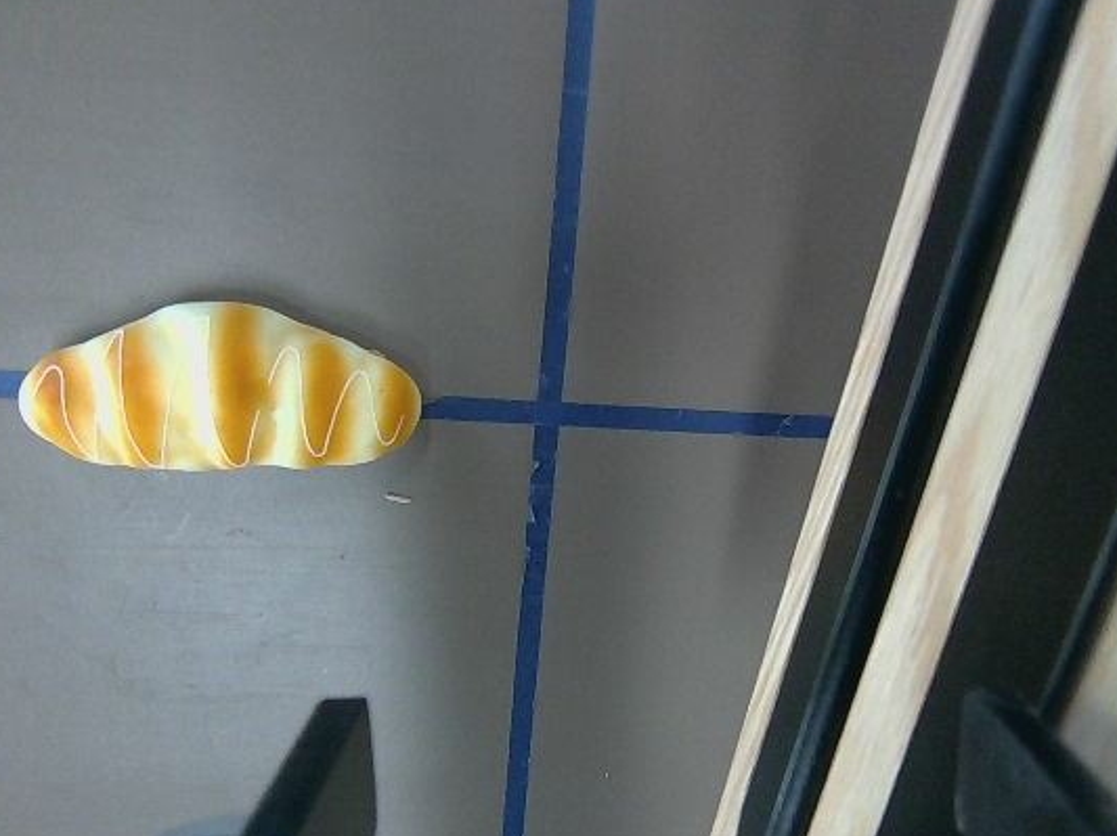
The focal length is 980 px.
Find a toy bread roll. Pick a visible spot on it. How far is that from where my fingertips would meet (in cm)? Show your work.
Where the fingertips would meet: pixel (666, 714), depth ≈ 15.9 cm
Toy bread roll: pixel (204, 384), depth ≈ 31.9 cm
Ahead = object depth - fingertip depth = 31.9 - 15.9 = 16.0 cm
Right of the fingertips ≈ -13.9 cm
Down from the fingertips ≈ -6.9 cm
Distance = √(ahead² + right² + down²) = √(16.0² + (-13.9)² + (-6.9)²) = 22.3 cm
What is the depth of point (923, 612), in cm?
15.7
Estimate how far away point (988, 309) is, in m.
0.147
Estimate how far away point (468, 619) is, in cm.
39.4
